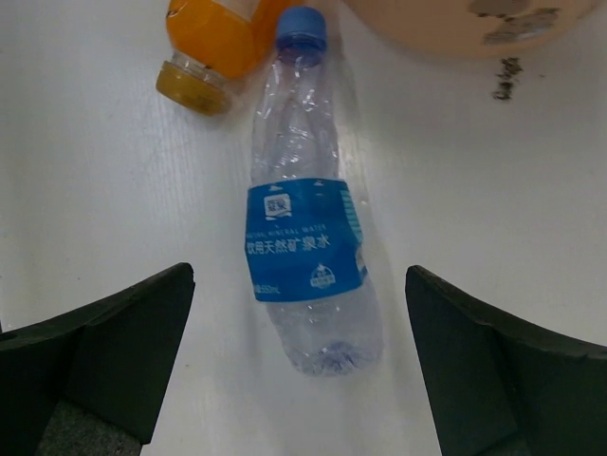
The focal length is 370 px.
Operator: Splitting the image with a vertical line between the orange-filled bottle at (220, 37) and the blue-labelled bottle at (313, 284), is the orange-filled bottle at (220, 37) in the left or right part?
Robot: Left.
Operator: In image coordinates where y increases downward, which object has the bigger y value: the orange-filled bottle at (220, 37) or the blue-labelled bottle at (313, 284)?
Robot: The blue-labelled bottle.
Operator: A speaker who always confuses left and right asks for 'the left one' of the orange-filled bottle at (220, 37) and the blue-labelled bottle at (313, 284) in this picture. Which do they actually want, the blue-labelled bottle at (313, 284) or the orange-filled bottle at (220, 37)?
Robot: The blue-labelled bottle.
